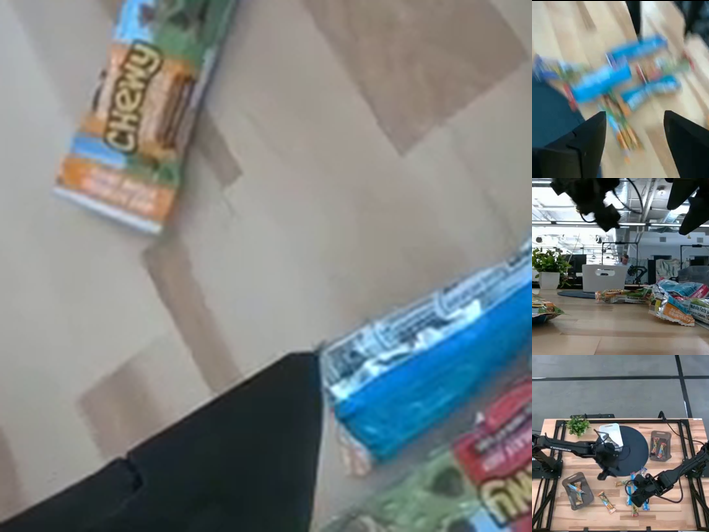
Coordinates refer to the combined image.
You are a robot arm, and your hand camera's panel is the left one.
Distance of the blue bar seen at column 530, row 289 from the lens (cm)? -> 19.4 cm
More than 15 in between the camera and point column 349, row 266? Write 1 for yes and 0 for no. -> 0
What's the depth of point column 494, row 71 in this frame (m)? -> 0.229 m
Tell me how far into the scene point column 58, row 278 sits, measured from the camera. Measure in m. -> 0.298 m
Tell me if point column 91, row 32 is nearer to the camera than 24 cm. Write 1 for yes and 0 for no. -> 0
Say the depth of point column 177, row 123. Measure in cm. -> 26.6 cm
